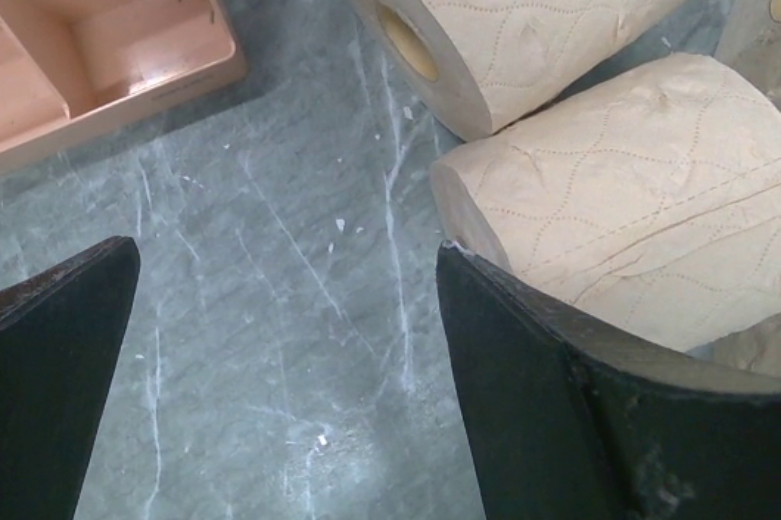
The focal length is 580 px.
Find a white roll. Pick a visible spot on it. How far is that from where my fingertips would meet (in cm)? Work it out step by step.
Where the fingertips would meet: at (312, 257), depth ~ 14.9 cm
White roll: at (628, 202), depth ~ 19.1 cm
Ahead = object depth - fingertip depth = 19.1 - 14.9 = 4.2 cm
Right of the fingertips ~ 10.6 cm
Down from the fingertips ~ -1.3 cm
Straight-line distance = sqrt(ahead**2 + right**2 + down**2) = sqrt(4.2**2 + 10.6**2 + (-1.3)**2) = 11.5 cm
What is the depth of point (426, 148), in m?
0.30
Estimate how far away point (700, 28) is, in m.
0.30
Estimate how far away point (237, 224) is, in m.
0.30
